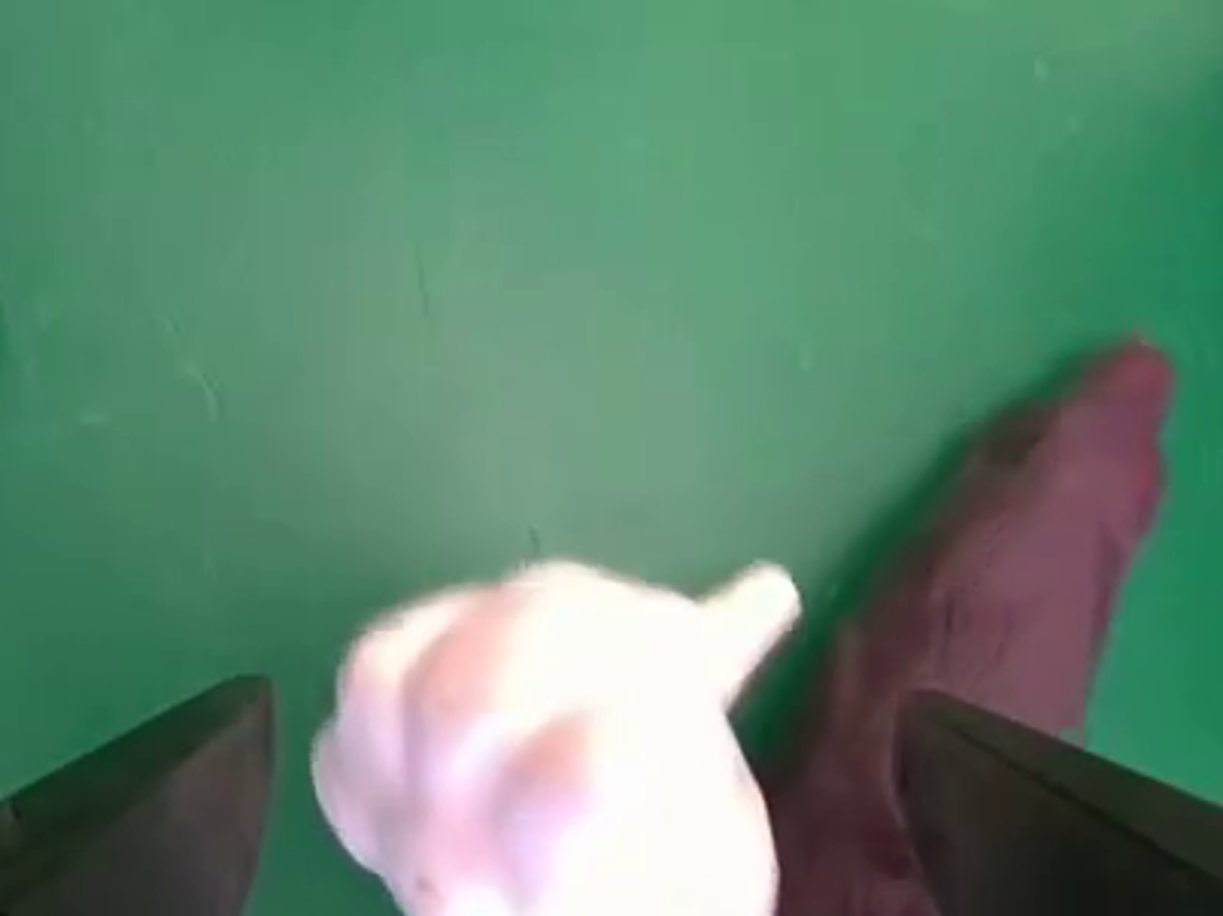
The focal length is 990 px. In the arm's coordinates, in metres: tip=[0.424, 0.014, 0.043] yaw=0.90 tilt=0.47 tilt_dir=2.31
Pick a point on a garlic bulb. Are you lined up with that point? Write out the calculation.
Garlic bulb: pixel (556, 796)
Where the gripper would land: (602, 720)
Offset right in the image ≈ -0.006 m
Offset up in the image ≈ -0.006 m
Image right, in the arm's axes = (cos(yaw), sin(yaw)) = (cos(0.90), sin(0.90)) = (0.622, 0.783)
Image up, in the arm's axes = (-sin(yaw), cos(yaw)) = (-0.783, 0.622)
Move = offset right × image right + offset up × image up = -0.006 × (0.622, 0.783) + (-0.006) × (-0.783, 0.622) = (0.001, -0.008) m
Target = tip + move = (0.424, 0.014) + (0.001, -0.008) = (0.425, 0.006) m
Length of the move = √(0.001² + (-0.008)²) = 0.008 m
Lined up (within 0.02 m)? 0.008 < 0.02, so yes
